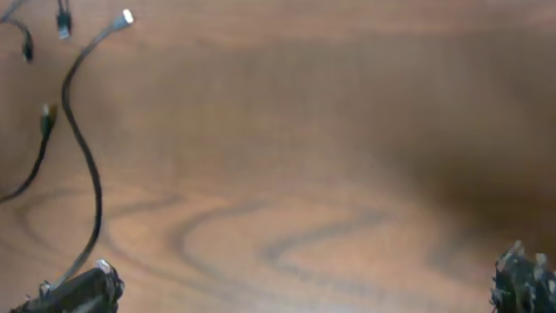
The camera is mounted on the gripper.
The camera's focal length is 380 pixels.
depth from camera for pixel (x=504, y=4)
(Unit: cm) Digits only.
34.7
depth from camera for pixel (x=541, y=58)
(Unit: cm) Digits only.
31.8
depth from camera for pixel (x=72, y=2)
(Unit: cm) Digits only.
55.5
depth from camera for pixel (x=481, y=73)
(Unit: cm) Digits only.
32.9
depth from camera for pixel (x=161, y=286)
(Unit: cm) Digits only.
35.1
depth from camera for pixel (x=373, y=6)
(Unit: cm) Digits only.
39.2
